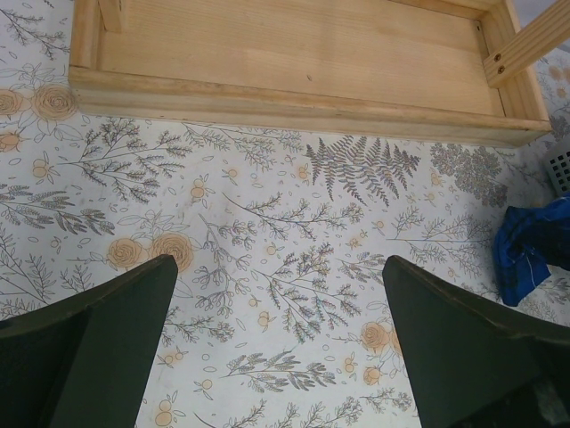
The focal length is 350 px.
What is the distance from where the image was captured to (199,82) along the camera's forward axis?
0.319 m

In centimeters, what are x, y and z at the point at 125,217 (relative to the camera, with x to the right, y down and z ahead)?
(-14.9, -0.2, 31.7)

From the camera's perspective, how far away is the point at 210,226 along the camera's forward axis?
34.0 cm

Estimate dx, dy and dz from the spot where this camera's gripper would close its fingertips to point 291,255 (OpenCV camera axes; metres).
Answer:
(0.008, 0.019, 0.208)

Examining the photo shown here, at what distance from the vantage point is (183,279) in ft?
1.045

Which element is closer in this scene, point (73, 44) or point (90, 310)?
point (90, 310)

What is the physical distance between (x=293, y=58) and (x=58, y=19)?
250 millimetres

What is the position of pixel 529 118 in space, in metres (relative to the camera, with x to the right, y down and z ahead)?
(0.335, -0.140, 0.473)

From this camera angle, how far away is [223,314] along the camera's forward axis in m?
0.322

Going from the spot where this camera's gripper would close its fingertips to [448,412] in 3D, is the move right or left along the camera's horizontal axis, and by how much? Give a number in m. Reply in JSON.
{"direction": "right", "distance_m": 0.047}

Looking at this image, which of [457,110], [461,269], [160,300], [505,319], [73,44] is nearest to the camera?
[505,319]

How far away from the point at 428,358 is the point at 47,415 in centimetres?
9.9

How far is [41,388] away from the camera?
6.8 centimetres

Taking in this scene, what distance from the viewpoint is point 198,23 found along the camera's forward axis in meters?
0.389

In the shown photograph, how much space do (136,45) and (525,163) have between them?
1.768ft

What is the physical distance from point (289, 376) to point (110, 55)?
0.364 m

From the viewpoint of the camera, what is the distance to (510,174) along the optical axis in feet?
1.607

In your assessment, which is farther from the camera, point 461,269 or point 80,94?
point 461,269

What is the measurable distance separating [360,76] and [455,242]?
0.792 feet

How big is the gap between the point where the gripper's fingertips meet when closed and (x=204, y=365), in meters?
0.204

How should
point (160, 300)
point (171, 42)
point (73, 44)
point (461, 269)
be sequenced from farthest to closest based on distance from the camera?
point (461, 269) → point (171, 42) → point (73, 44) → point (160, 300)

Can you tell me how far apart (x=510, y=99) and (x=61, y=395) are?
0.605m

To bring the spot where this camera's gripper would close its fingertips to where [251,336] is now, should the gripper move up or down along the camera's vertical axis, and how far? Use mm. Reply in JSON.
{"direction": "down", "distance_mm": 92}

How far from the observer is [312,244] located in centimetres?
36.7

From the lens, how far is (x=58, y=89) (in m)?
0.329

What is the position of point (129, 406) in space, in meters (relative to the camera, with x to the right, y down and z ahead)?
(-0.049, 0.058, 0.106)

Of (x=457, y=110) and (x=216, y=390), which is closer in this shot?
(x=216, y=390)
